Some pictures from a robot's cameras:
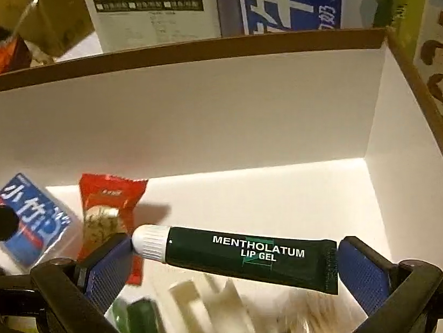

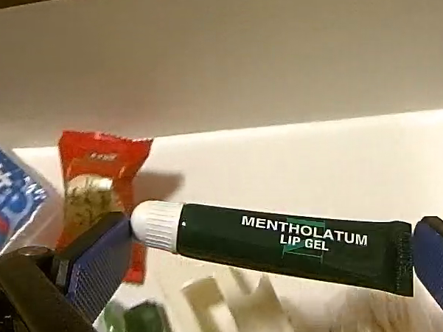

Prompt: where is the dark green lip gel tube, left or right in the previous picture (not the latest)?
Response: right

